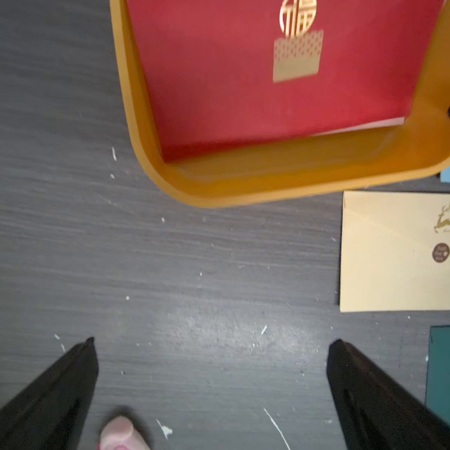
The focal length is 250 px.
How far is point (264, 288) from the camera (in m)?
0.24
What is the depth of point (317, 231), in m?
0.24
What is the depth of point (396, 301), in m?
0.25
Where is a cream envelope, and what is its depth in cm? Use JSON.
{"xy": [434, 250], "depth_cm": 25.2}
